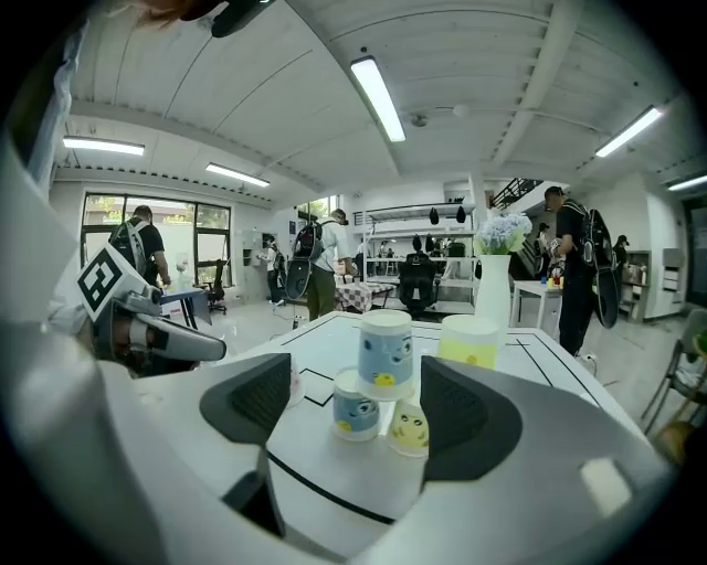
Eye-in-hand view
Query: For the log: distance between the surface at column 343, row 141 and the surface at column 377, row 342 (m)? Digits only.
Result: 2.97
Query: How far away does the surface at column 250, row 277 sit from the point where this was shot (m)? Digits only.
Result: 3.91
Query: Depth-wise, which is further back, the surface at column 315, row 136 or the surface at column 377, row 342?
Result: surface at column 315, row 136
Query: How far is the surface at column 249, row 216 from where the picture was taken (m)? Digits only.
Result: 4.09
